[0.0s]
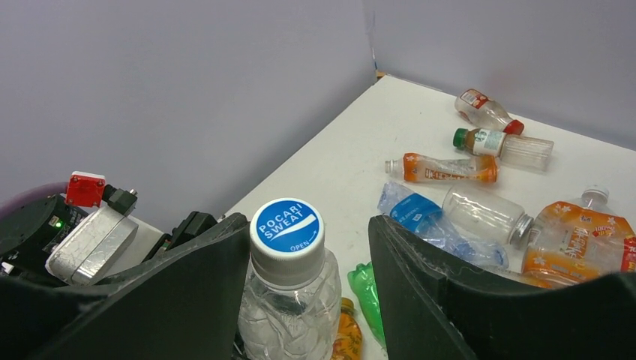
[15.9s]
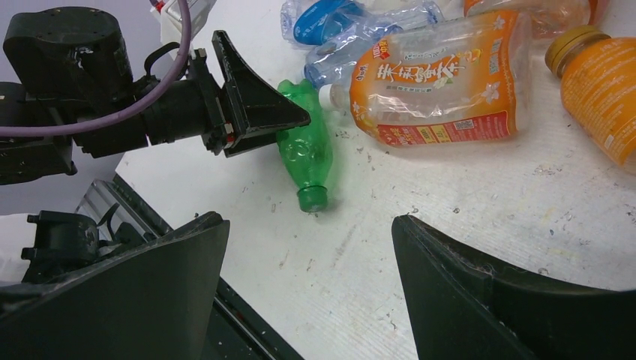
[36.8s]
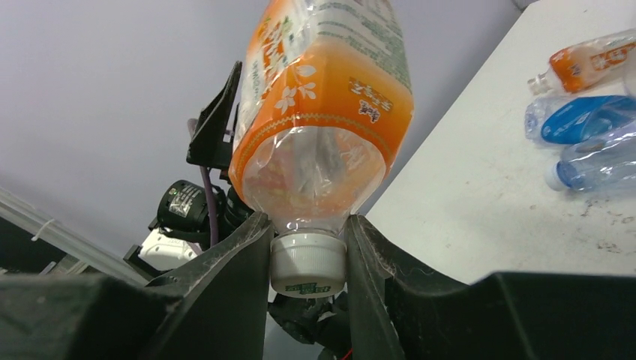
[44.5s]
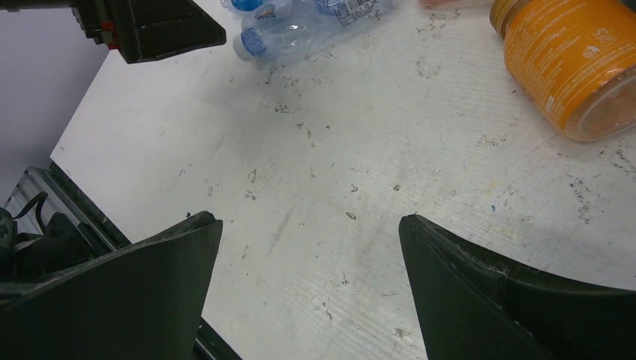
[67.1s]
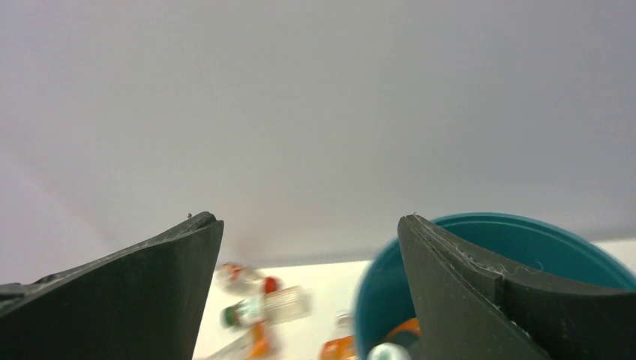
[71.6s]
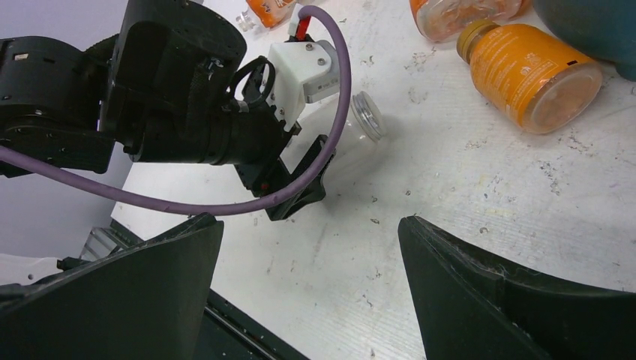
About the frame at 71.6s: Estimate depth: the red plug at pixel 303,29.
261mm
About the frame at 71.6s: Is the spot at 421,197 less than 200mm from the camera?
no
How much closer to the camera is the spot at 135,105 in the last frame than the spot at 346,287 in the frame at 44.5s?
50mm
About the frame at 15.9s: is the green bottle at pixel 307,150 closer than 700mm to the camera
yes
